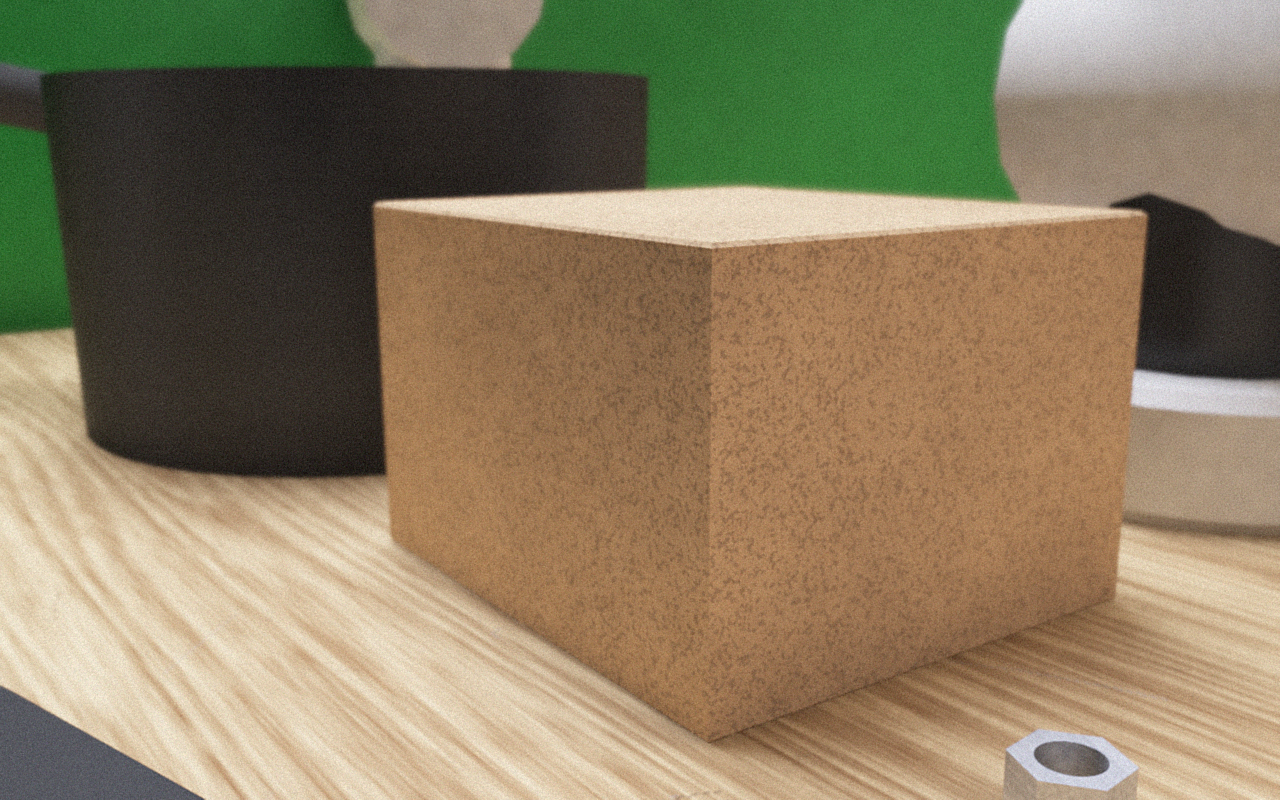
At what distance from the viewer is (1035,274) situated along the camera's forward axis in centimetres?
23.0

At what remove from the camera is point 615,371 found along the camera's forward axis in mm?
212

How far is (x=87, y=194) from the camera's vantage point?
0.363 meters

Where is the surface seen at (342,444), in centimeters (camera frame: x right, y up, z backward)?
(-8.5, -1.3, -35.7)

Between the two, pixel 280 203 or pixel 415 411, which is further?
pixel 280 203

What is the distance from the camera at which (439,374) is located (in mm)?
269

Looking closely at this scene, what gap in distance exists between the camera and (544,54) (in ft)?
2.486

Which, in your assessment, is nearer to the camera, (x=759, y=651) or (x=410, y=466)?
(x=759, y=651)

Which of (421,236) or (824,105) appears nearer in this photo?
(421,236)

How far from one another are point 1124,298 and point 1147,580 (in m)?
0.069

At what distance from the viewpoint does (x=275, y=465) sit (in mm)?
359

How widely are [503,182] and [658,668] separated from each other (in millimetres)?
185

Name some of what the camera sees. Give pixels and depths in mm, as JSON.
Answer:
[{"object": "pot", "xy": [279, 234], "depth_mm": 342}]

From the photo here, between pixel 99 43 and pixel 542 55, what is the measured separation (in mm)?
255

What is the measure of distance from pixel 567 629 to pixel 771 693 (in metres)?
0.046

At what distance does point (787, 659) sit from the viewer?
0.211m

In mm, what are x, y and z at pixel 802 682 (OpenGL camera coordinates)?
(28, -49, -214)

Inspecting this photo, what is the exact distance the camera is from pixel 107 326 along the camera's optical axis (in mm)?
371
